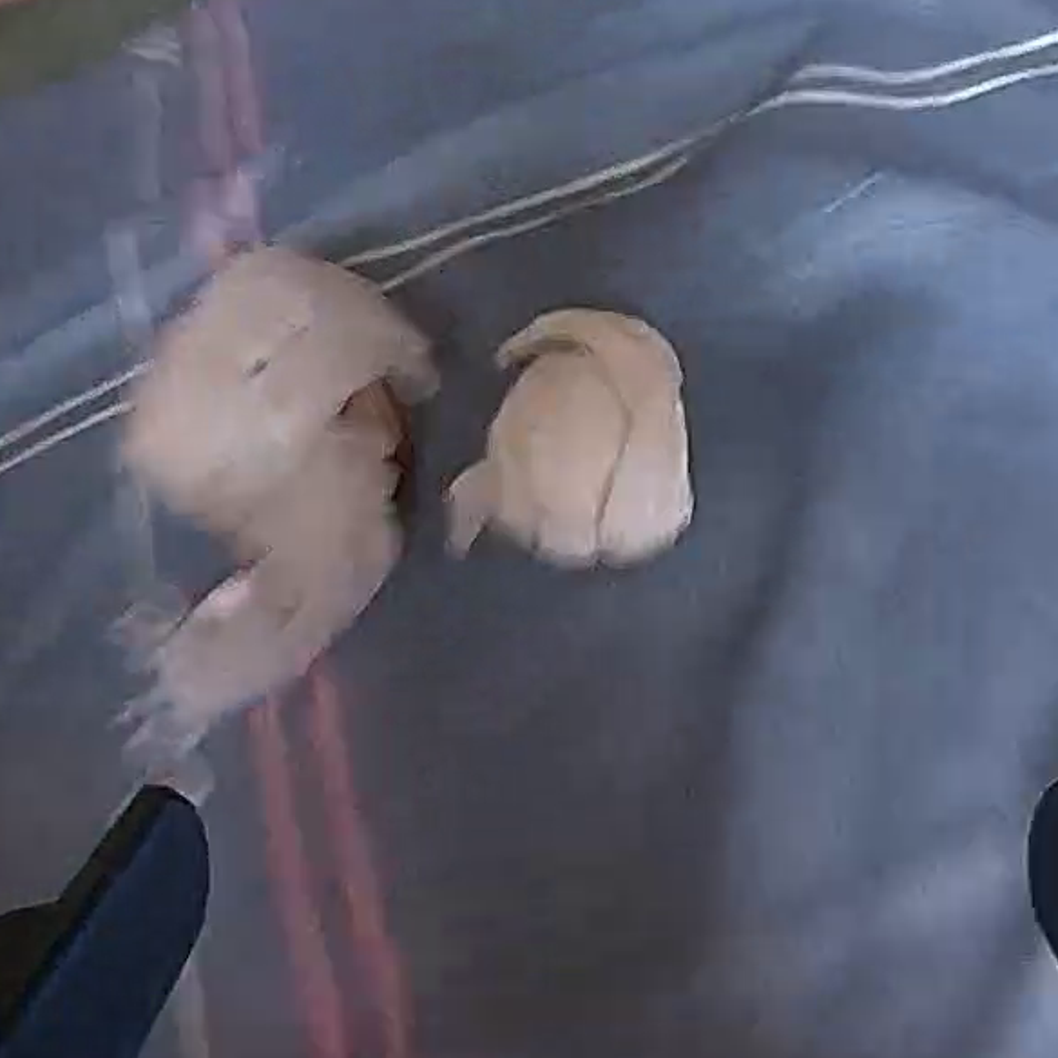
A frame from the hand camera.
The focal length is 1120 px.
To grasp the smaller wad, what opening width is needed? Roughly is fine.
It's about 43 mm across.
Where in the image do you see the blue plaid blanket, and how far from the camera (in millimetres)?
[1006, 437], 231 mm
